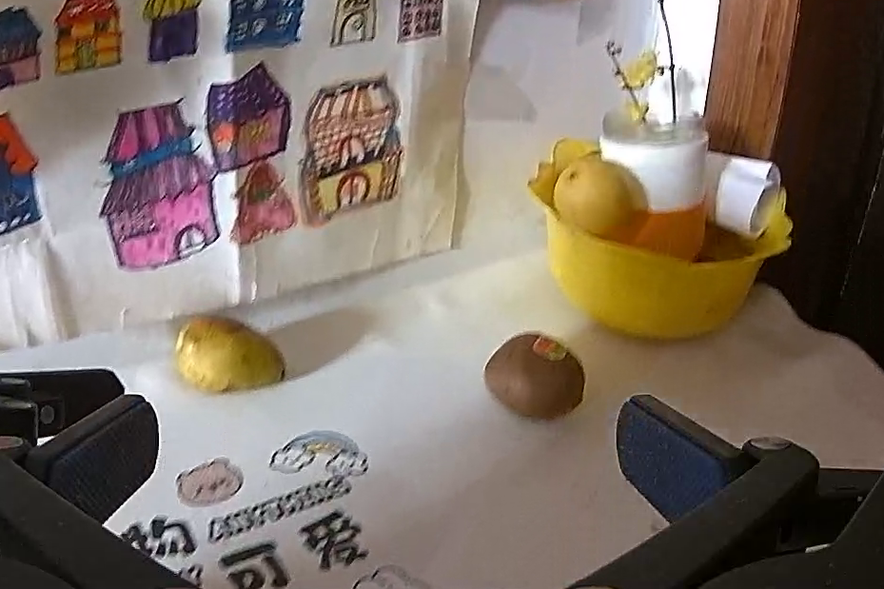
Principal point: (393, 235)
### x, y, z in centimeters of the kiwi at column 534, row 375 relative to the camera (x right, y down, z forward)?
[9.3, 9.0, 43.5]

